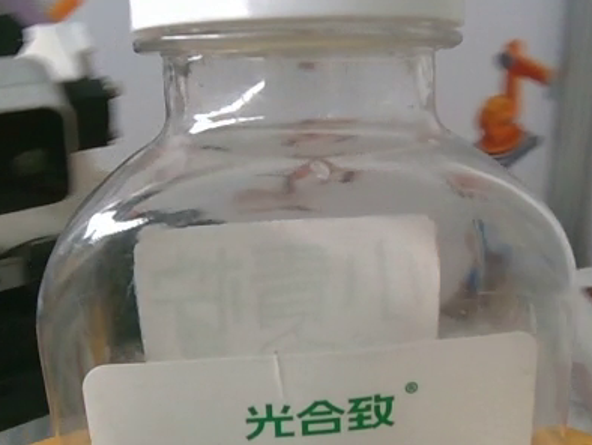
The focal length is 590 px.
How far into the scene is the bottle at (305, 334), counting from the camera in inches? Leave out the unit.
2.6
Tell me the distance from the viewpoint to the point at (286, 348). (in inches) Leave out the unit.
2.6
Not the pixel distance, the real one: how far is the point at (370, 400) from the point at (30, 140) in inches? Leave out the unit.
5.5
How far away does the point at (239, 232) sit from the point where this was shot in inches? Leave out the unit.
2.6
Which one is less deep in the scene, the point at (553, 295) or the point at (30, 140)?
point at (553, 295)
